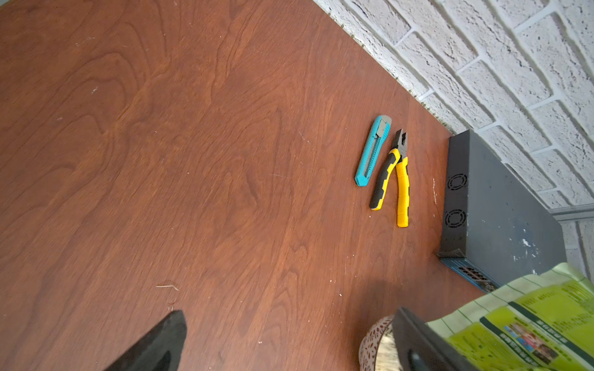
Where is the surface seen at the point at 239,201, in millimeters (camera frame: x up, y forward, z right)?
(-18, 256, -69)

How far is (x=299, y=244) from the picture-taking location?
0.28 metres

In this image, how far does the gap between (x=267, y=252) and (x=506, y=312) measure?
25.3 centimetres

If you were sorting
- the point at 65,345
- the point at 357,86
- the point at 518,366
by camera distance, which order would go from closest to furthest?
the point at 65,345 < the point at 518,366 < the point at 357,86

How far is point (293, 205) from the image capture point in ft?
0.95

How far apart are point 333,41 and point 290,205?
0.32 metres

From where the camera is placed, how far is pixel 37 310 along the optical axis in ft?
0.52

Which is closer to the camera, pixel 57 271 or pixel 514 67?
pixel 57 271

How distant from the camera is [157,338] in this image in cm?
7.2

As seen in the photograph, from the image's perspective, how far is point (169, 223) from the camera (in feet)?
0.71

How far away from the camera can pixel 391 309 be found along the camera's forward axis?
1.063 feet

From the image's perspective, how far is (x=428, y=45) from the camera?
17.72 inches

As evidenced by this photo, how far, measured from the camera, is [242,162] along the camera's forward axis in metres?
0.27

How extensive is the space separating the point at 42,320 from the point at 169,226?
0.11 meters

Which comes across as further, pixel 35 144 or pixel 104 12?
pixel 104 12

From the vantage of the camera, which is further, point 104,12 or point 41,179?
point 104,12

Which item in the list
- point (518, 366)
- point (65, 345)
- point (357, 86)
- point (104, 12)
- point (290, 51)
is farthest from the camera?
point (357, 86)

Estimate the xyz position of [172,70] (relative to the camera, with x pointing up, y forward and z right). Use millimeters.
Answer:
(127, 258, -149)

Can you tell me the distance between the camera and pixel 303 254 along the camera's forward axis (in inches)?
10.94

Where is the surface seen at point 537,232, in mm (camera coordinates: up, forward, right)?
(-105, 531, 576)

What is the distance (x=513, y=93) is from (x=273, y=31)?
0.50 metres

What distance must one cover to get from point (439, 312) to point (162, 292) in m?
0.42

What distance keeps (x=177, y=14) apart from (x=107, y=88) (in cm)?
13.3
